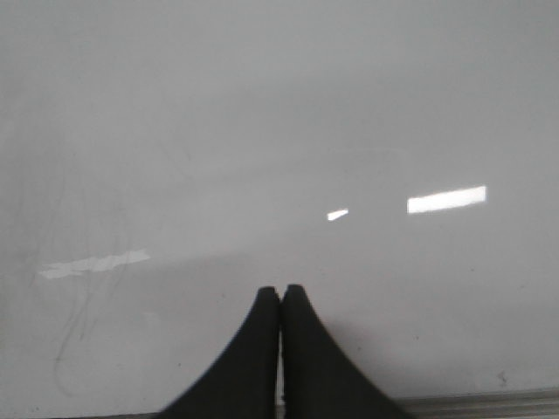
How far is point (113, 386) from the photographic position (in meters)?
0.197

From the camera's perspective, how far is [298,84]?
0.564ft

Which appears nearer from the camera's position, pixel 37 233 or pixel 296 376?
pixel 296 376

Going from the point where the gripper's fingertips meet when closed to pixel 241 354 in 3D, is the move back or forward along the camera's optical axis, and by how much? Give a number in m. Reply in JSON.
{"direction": "back", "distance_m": 0.037}

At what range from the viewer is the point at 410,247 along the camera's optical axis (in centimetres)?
16.7

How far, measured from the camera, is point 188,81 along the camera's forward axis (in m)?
0.181

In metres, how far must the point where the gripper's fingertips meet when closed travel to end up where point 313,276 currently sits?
0.060

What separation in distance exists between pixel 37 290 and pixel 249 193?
0.113 meters

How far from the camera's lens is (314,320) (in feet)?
0.305

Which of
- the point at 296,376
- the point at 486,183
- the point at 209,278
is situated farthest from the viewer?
the point at 209,278

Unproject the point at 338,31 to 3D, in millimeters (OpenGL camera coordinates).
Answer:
(22, 66, -167)

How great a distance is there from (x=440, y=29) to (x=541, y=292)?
0.105m

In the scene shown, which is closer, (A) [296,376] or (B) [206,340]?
(A) [296,376]

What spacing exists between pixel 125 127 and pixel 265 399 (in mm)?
152

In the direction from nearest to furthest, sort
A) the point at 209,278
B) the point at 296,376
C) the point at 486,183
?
the point at 296,376 → the point at 486,183 → the point at 209,278

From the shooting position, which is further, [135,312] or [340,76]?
[135,312]

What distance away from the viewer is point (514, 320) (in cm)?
16.2

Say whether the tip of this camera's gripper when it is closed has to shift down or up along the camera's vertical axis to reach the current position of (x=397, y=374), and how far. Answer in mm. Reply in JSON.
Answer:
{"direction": "down", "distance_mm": 38}

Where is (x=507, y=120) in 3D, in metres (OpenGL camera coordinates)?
(0.082, 0.029, -0.158)

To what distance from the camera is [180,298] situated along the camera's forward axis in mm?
188

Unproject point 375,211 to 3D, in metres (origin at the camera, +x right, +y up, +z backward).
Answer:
(0.036, -0.004, -0.169)

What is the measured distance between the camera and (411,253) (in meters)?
0.167

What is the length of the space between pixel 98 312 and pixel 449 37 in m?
0.187

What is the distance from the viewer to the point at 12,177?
20.1cm

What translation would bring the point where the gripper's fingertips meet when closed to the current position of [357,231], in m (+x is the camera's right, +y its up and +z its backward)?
(0.029, 0.019, -0.054)

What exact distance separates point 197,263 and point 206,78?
78mm

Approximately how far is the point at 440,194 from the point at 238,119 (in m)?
0.086
